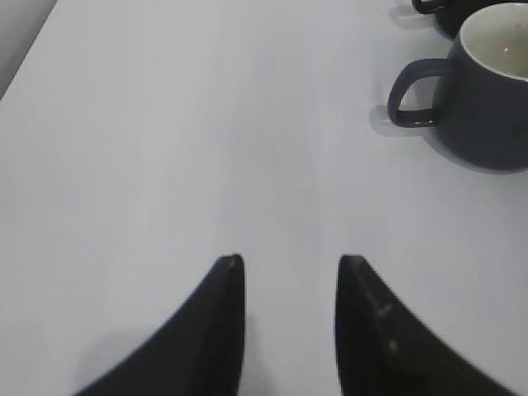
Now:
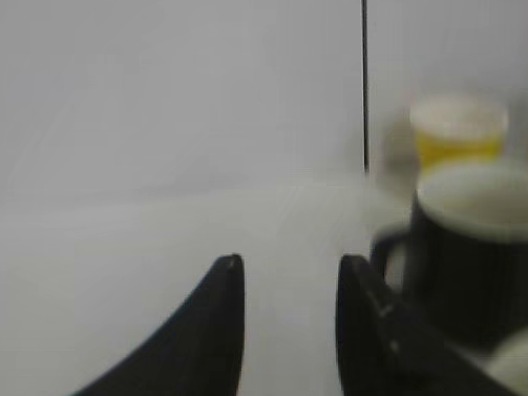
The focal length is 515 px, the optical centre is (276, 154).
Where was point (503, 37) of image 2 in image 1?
out of view
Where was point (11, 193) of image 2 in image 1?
out of view
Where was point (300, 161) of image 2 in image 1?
out of view
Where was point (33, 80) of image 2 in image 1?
out of view
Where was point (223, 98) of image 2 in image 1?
out of view
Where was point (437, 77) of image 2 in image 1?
out of view
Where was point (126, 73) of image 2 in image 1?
out of view
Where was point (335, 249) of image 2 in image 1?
out of view
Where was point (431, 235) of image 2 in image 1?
out of view
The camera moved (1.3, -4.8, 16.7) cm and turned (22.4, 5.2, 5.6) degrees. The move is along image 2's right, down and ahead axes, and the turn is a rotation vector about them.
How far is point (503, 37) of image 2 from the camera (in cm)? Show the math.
Match in image 1: out of view, so can't triangulate
Estimated depth ≈ 45.9 cm
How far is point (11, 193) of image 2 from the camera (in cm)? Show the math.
Match in image 1: out of view, so can't triangulate
Estimated depth ≈ 46.8 cm
